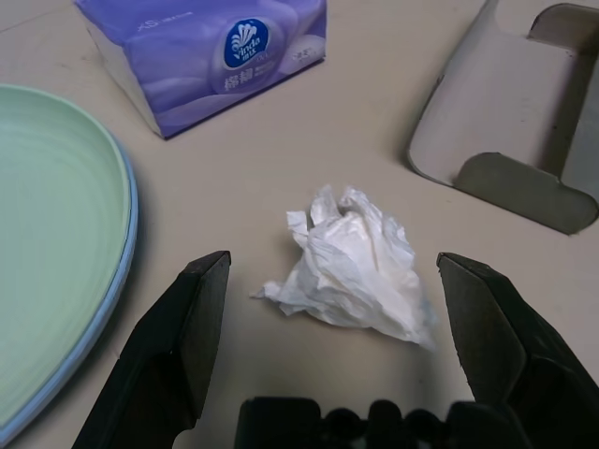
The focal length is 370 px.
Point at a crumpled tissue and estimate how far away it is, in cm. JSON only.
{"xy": [351, 265], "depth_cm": 12.3}
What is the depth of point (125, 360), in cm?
7.5
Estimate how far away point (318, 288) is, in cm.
12.5
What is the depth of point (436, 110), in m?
0.208
